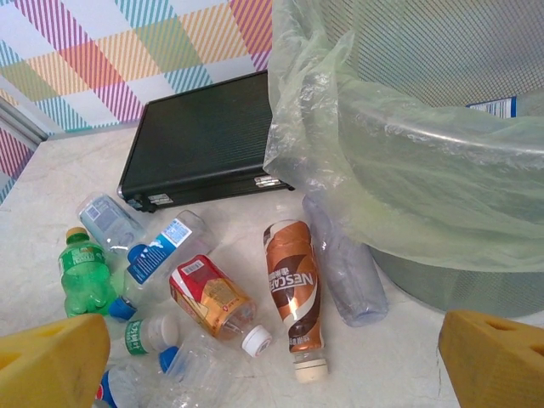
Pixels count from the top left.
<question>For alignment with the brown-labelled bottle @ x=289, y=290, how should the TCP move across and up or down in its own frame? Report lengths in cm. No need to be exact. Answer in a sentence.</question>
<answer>The in-plane displacement from the gripper axis to the brown-labelled bottle @ x=289, y=290 amounts to 2 centimetres right and 16 centimetres down.</answer>
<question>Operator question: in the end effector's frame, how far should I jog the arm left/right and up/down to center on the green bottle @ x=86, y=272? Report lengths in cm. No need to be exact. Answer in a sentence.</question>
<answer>In the gripper's own frame, pointing the fingers straight at the green bottle @ x=86, y=272 calls for a shift of 25 centimetres left and 21 centimetres down.</answer>
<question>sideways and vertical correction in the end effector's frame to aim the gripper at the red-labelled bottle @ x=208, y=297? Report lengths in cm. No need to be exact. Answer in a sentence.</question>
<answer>The sideways and vertical offset from the gripper's axis to the red-labelled bottle @ x=208, y=297 is 7 centimetres left and 18 centimetres down.</answer>
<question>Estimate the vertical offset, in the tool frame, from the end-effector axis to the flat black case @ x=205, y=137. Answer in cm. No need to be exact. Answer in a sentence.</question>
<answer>The up/down offset of the flat black case @ x=205, y=137 from the tool axis, in gripper coordinates, is 6 centimetres down.</answer>
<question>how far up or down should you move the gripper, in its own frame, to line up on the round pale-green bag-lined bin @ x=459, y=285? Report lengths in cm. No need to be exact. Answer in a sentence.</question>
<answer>The up/down move of the end effector in its own frame that lines it up with the round pale-green bag-lined bin @ x=459, y=285 is 9 centimetres down.</answer>
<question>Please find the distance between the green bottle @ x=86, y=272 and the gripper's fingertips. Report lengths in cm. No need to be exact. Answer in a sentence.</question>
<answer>The green bottle @ x=86, y=272 lies roughly 44 centimetres from the fingertips.</answer>
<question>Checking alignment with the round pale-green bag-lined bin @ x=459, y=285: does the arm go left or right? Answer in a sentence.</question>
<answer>Aligning the TCP with the round pale-green bag-lined bin @ x=459, y=285 requires a shift to the right.</answer>
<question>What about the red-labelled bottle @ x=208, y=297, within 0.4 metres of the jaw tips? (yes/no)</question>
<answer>Yes</answer>
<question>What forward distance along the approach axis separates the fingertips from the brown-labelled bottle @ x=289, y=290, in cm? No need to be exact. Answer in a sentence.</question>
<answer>The gripper's remaining advance to be level with the brown-labelled bottle @ x=289, y=290 is 20 centimetres.</answer>
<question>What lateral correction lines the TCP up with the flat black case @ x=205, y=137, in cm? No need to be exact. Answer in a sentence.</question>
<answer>The left-right offset of the flat black case @ x=205, y=137 with respect to the end effector is 10 centimetres left.</answer>
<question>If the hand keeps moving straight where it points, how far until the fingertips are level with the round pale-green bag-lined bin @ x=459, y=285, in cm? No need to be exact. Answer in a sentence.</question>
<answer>For the fingertips to be even with the round pale-green bag-lined bin @ x=459, y=285, the arm must advance 13 centimetres.</answer>
